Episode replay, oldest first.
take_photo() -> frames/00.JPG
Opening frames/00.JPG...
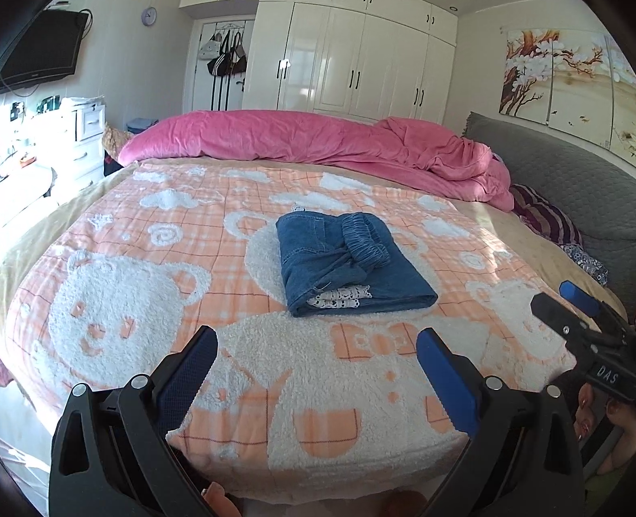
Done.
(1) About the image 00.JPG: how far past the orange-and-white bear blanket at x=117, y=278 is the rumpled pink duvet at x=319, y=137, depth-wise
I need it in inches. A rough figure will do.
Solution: 24 inches
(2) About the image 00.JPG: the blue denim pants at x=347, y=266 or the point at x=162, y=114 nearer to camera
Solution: the blue denim pants at x=347, y=266
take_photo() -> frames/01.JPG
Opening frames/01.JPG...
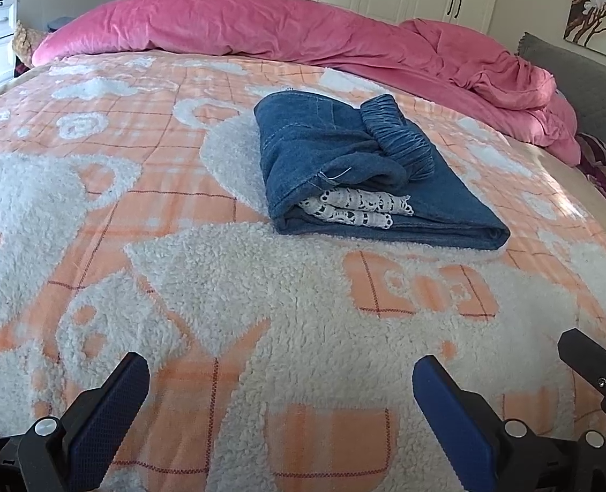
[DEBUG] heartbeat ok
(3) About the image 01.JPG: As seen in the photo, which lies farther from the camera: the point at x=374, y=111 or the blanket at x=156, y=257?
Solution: the point at x=374, y=111
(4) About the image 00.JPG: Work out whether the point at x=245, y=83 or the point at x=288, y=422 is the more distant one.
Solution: the point at x=245, y=83
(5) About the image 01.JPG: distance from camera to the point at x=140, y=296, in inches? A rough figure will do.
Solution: 5 inches
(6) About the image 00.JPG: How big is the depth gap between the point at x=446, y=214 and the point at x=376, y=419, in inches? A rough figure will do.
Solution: 18 inches
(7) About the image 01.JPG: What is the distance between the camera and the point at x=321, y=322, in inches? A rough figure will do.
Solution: 6 inches
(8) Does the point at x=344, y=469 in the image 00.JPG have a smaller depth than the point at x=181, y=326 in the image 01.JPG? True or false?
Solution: false
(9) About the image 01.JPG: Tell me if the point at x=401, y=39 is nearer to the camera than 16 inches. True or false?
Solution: false
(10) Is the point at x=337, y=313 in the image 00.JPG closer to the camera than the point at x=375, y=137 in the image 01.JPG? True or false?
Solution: false
